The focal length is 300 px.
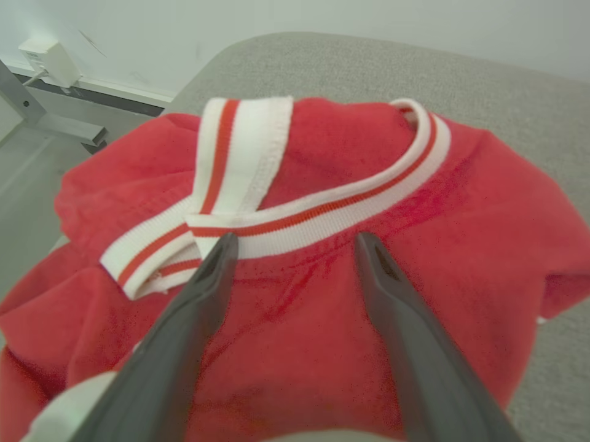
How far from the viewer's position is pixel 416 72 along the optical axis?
243mm

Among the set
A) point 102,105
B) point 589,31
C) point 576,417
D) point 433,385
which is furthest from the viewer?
point 102,105

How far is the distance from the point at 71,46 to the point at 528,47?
74.5cm

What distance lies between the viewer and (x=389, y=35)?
0.376m

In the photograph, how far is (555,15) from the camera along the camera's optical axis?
0.996 ft

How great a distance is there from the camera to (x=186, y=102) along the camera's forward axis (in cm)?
25.4

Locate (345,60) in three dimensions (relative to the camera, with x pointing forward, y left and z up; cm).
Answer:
(25.5, -4.3, 13.7)

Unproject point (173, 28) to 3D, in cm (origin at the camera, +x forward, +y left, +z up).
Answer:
(46.6, 19.1, 30.2)

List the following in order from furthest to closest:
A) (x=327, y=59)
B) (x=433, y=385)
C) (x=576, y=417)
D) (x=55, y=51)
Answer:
(x=55, y=51)
(x=327, y=59)
(x=576, y=417)
(x=433, y=385)

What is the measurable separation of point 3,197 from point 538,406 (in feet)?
2.994

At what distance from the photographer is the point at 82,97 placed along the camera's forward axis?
65.7 centimetres

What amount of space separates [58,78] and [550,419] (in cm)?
88.4

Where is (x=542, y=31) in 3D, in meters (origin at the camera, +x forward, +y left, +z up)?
(0.317, -0.272, 0.210)

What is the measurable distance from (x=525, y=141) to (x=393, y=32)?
0.260 metres

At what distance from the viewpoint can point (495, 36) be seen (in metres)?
0.337

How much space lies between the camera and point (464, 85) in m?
0.235

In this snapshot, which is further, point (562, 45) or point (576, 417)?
point (562, 45)

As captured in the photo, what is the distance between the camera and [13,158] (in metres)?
0.669

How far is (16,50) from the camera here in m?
0.612

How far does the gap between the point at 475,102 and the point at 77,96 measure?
2.588 ft

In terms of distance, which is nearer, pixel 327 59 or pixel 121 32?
pixel 327 59

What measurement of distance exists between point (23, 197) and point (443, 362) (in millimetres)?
843

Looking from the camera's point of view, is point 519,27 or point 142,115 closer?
point 519,27
